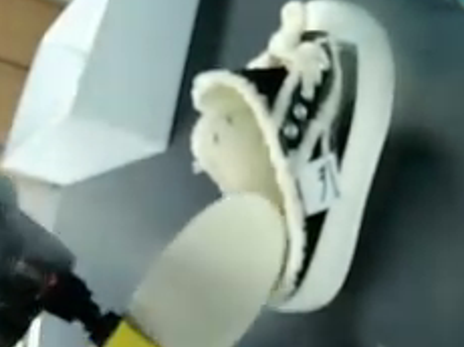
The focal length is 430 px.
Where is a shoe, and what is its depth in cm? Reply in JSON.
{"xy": [289, 132], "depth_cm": 26.6}
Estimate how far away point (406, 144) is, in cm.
29.7
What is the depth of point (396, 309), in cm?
27.3
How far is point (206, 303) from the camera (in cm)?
28.0
